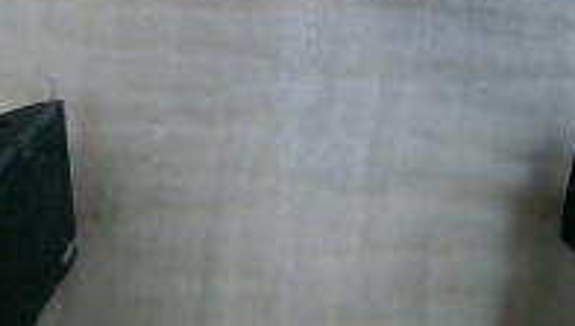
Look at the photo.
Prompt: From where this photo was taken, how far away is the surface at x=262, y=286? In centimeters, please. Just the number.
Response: 10.8

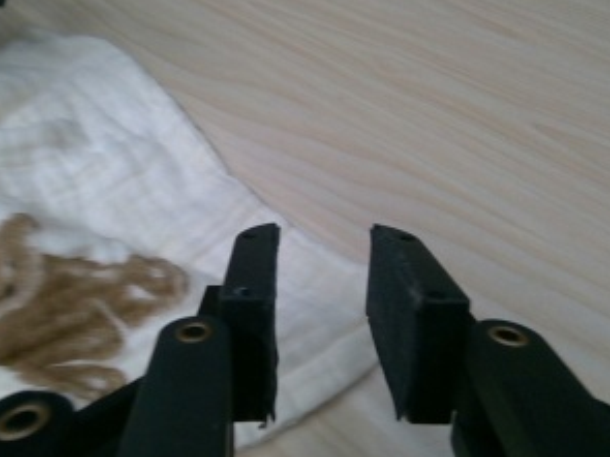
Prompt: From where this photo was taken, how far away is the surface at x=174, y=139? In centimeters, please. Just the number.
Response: 20.8

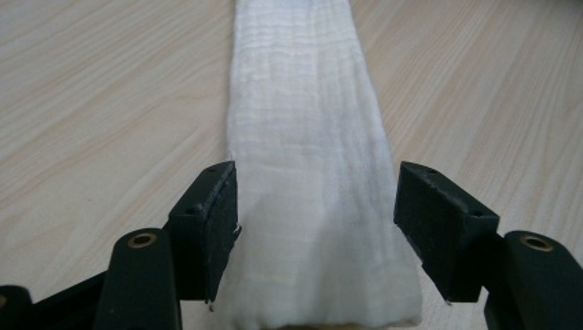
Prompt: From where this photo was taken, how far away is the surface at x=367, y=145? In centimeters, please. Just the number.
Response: 15.8

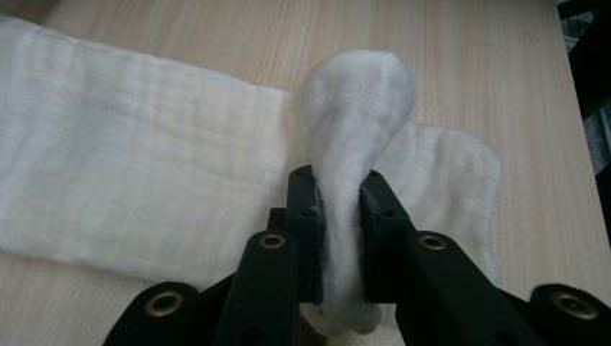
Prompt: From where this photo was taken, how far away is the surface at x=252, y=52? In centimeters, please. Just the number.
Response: 13.9

